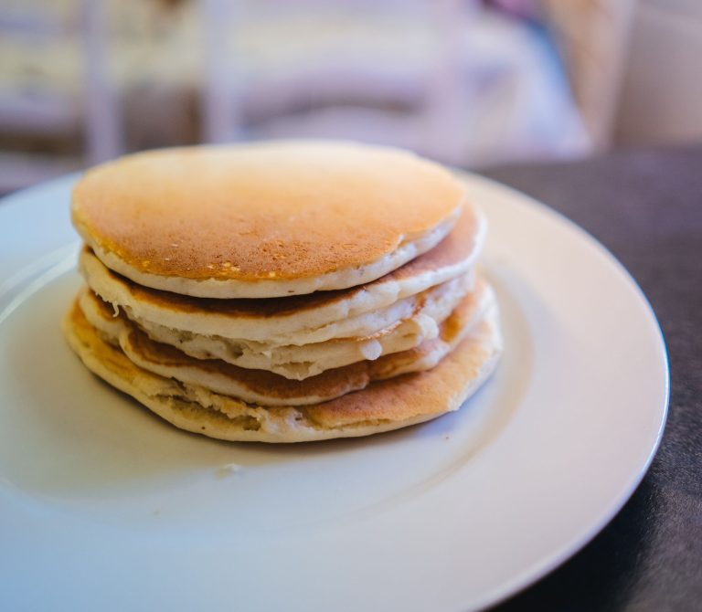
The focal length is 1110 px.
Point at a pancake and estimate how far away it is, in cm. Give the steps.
Location: (298, 420)
Edge pixels: (86, 365), (473, 391)
Span in the image = sqrt((473 - 86)^2 + (391 - 365)^2) = 388 px
Real span ≈ 12.6 cm
Depth = focal length * real span / span in the image = 1110 * 12.6 / 388 = 36.0 cm
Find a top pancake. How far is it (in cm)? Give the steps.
Location: (264, 216)
Edge pixels: (75, 224), (459, 210)
Span in the image = sqrt((459 - 75)^2 + (224 - 210)^2) = 384 px
Real span ≈ 13.2 cm
Depth = focal length * real span / span in the image = 1110 * 13.2 / 384 = 38.2 cm
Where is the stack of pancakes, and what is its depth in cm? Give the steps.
Location: (283, 288)
Edge pixels: (82, 269), (495, 310)
Span in the image = sqrt((495 - 82)^2 + (310 - 269)^2) = 415 px
Real span ≈ 13.7 cm
Depth = focal length * real span / span in the image = 1110 * 13.7 / 415 = 36.6 cm
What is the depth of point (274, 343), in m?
0.351
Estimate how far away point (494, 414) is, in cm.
36.2
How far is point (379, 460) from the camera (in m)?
0.344
